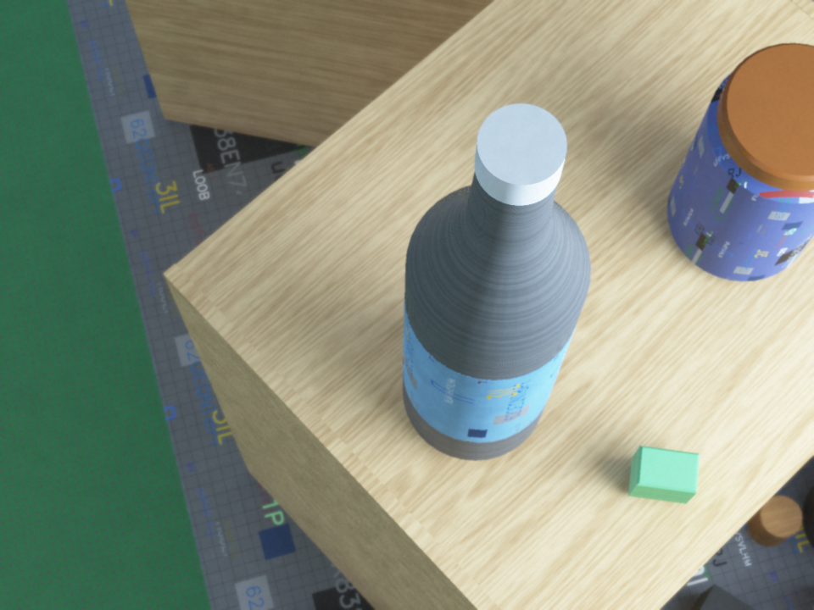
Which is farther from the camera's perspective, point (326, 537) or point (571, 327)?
point (326, 537)

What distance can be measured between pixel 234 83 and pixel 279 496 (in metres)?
0.36

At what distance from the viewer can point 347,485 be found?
79.1cm

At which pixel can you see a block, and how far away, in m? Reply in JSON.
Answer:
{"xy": [664, 474], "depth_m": 0.718}

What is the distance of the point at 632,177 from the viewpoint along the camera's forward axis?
2.636 feet

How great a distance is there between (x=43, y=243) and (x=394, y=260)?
4.206ft

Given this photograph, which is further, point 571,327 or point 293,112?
point 293,112

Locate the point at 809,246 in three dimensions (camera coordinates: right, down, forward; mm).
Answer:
(222, -32, 791)

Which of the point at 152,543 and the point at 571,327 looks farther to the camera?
the point at 152,543

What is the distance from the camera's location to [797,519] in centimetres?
118.5

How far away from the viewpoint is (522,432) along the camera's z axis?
2.371ft

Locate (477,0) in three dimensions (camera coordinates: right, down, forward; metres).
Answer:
(0.052, -0.223, 1.047)

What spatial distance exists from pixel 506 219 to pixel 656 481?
0.26m

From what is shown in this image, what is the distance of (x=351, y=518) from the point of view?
0.88 meters

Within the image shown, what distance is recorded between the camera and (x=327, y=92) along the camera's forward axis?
48.56 inches

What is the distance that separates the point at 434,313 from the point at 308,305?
0.706ft

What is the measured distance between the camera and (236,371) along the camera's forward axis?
82.4 cm

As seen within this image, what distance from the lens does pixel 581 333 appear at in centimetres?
77.3
